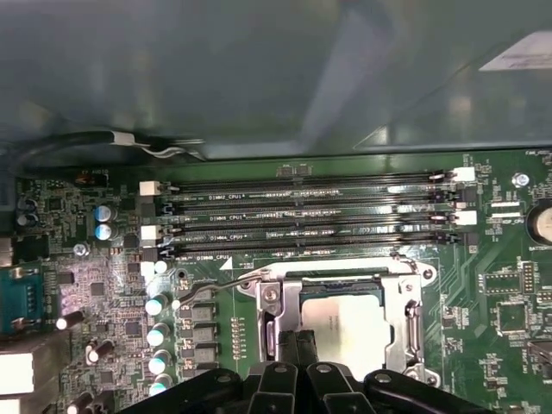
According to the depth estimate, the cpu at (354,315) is 0.169 m from the camera.
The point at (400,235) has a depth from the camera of 0.175 m.
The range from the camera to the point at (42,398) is 0.160 m.
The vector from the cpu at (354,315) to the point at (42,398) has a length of 0.154 m.
